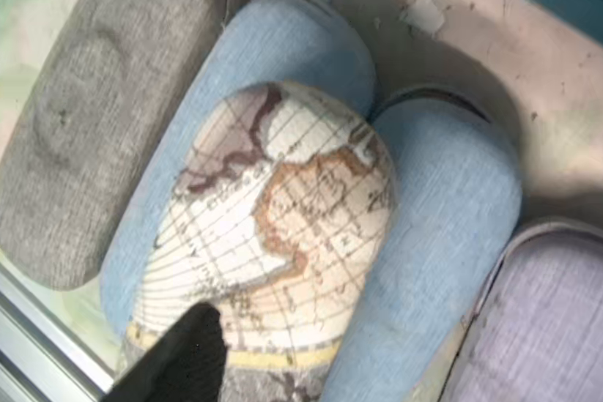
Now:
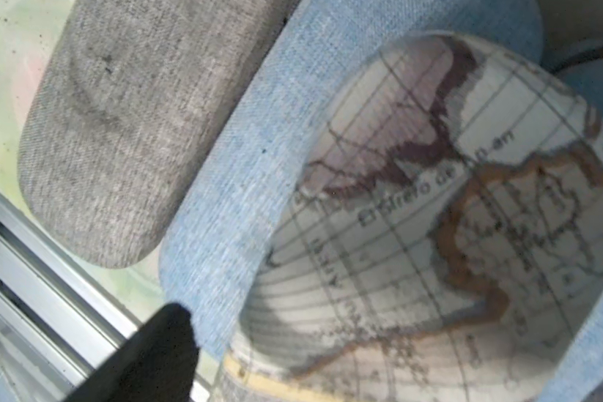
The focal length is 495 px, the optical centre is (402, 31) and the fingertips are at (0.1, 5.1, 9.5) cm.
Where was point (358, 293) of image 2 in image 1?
[210, 260]
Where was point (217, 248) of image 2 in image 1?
[139, 258]
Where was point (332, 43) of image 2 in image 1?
[220, 93]
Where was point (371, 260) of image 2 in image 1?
[216, 235]
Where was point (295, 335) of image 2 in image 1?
[172, 298]
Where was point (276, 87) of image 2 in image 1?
[184, 128]
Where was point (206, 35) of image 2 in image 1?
[135, 92]
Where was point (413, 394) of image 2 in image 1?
[255, 339]
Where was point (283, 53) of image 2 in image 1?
[189, 103]
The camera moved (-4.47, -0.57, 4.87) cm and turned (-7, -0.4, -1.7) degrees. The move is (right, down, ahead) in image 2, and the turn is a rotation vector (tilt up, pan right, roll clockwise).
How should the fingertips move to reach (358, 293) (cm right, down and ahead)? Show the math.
In image 1: (210, 260)
Lens distortion: small
Corrected for the turn = (210, 260) rotated by (7, 0.4, 1.7) degrees = (217, 184)
Shift in x = 217 - 358 = -141 px
Pixels from centre = 217 - 402 = -185 px
Depth = (focal length * move right - pixels from centre * move ahead) / shift = (495 * (-4.47) - (-185) * 4.87) / (-141) = (-2212.65 - (-900.95)) / (-141) = -1311.7 / (-141) = 9.3 cm
Right of the camera ~ -0.8 cm
Down from the camera ~ 4.6 cm
Offset = (right, down, depth) - fingertips = (-0.8, 4.6, 9.3) - (0.1, 5.1, 9.5) = (-0.9, -0.5, -0.2) cm
Between the fingers? yes
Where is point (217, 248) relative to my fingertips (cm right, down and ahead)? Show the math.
In image 1: (139, 258)
Lens distortion: small
Corrected for the turn = (139, 258) rotated by (7, 0.4, 1.7) degrees = (150, 180)
Shift in y = 180 - 248 = -68 px
Pixels from centre = 180 - 31 = 149 px
Depth = (focal length * move down - pixels from centre * move ahead) / shift = (495 * (-0.57) - 149 * 4.87) / (-68) = (-282.15 - 725.63) / (-68) = -1007.78 / (-68) = 14.8 cm
Right of the camera ~ -5.6 cm
Down from the camera ~ 6.1 cm
Offset = (right, down, depth) - fingertips = (-5.6, 6.1, 14.8) - (0.1, 5.1, 9.5) = (-5.7, 1.0, 5.3) cm
Between the fingers? no
